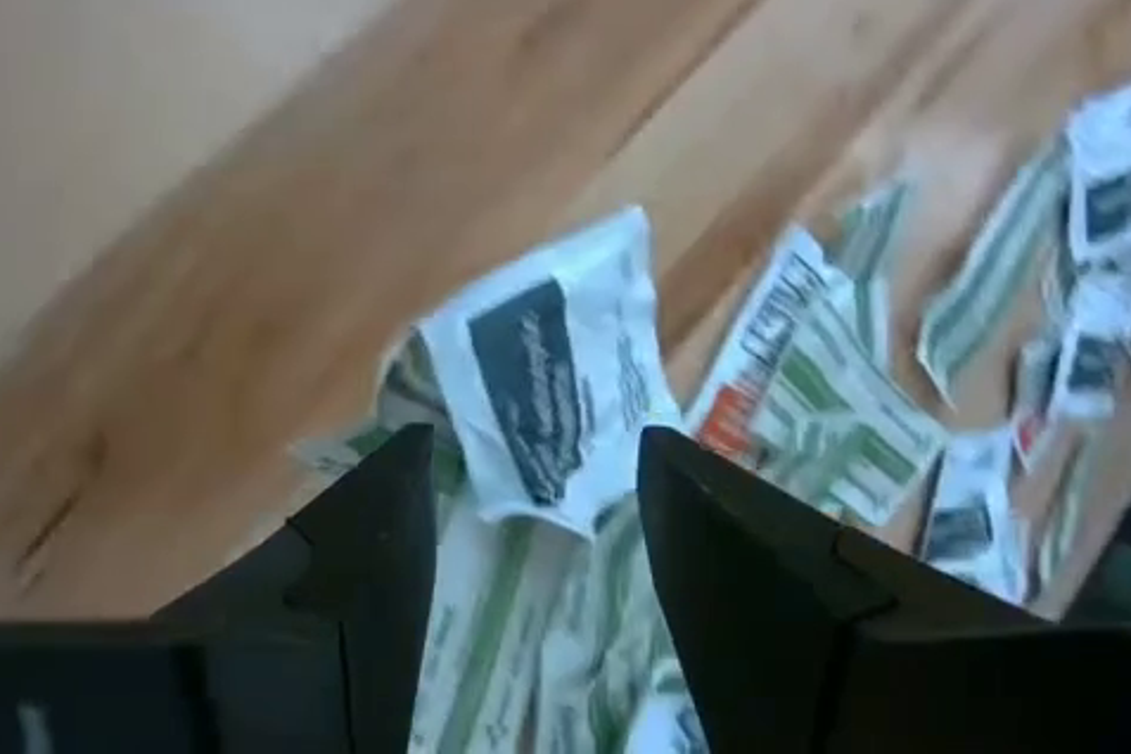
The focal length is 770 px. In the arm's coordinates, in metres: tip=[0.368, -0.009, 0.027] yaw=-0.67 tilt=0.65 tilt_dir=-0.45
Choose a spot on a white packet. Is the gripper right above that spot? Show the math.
White packet: at (544, 335)
Spot straight below the gripper: (482, 437)
Gap right in the image: about 0.011 m
Gap up in the image: about 0.015 m
Image right, in the arm's axes = (cos(yaw), sin(yaw)) = (cos(-0.67), sin(-0.67)) = (0.784, -0.621)
Image up, in the arm's axes = (-sin(yaw), cos(yaw)) = (0.621, 0.784)
Move = gap right * image right + gap up * image up = 0.011 * (0.784, -0.621) + 0.015 * (0.621, 0.784) = (0.018, 0.005) m
Goal = tip + move = (0.368, -0.009) + (0.018, 0.005) = (0.386, -0.004) m
Length of the move = sqrt(0.018^2 + 0.005^2) = 0.019 m
Lined up (within 0.02 m)? 0.019 < 0.02, so yes
